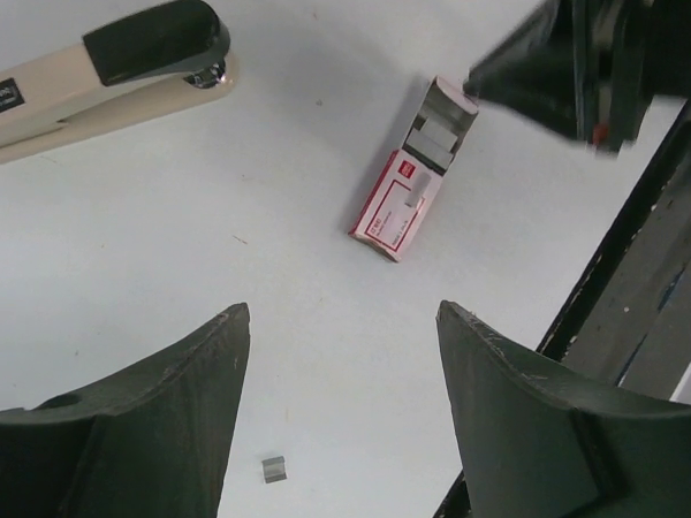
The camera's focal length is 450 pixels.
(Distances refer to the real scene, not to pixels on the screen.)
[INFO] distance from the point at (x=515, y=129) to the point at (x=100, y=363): 32 cm
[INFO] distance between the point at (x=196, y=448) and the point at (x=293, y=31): 27 cm
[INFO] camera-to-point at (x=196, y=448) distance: 10 cm
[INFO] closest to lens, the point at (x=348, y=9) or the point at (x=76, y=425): The point at (x=76, y=425)
